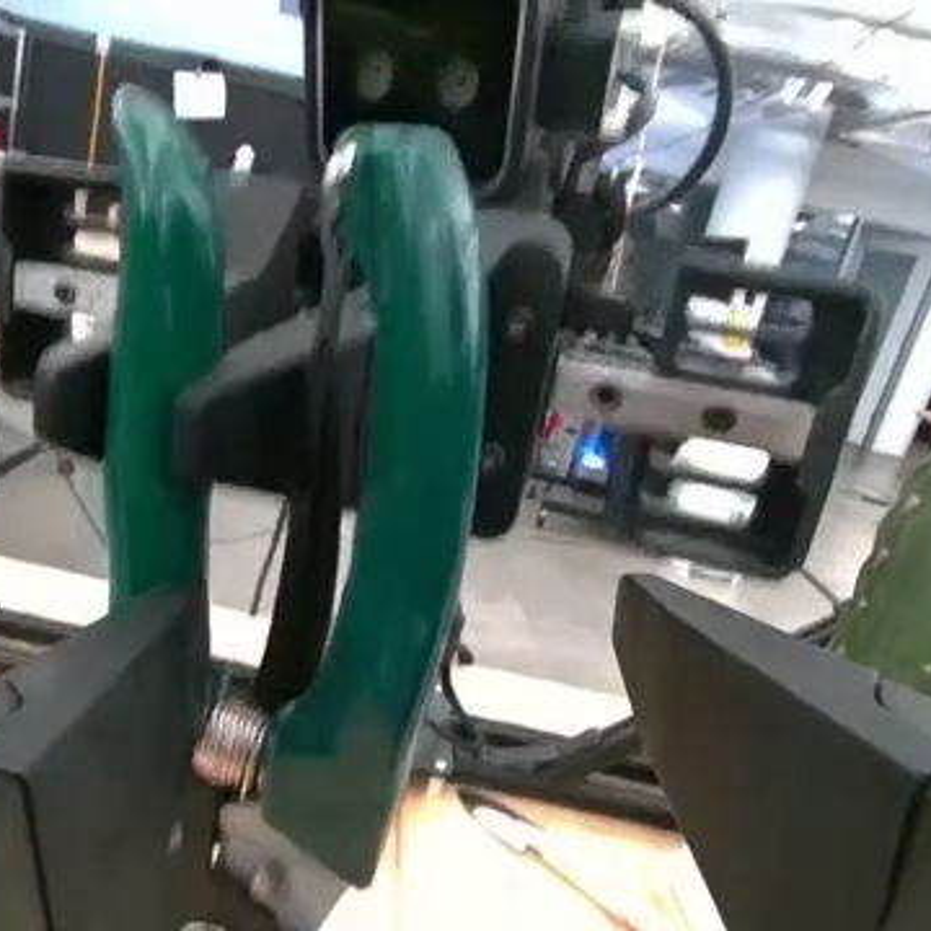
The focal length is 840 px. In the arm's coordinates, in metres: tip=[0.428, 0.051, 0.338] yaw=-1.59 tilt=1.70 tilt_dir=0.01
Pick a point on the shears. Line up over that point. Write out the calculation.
Shears: pixel (386, 440)
Going straight down, the gripper lands at: (371, 808)
Offset right in the picture: about -0.011 m
Offset up in the picture: about -0.009 m, ignoring height (the point only appears above the landing spot because of the viewpoint)
Picture right, in the arm's axes = (cos(yaw), sin(yaw)) = (cos(-1.59), sin(-1.59)) = (-0.019, -1.000)
Picture up, in the arm's axes = (-sin(yaw), cos(yaw)) = (1.000, -0.019)
Move = offset right * picture right + offset up * picture up = -0.011 * (-0.019, -1.000) + (-0.009) * (1.000, -0.019) = (-0.009, 0.011) m
New position = tip + move = (0.428, 0.051) + (-0.009, 0.011) = (0.419, 0.062) m
Distance to move = sqrt((-0.009)^2 + 0.011^2) = 0.014 m
Lined up to begin with (within 0.02 m)? 0.014 < 0.02, so yes
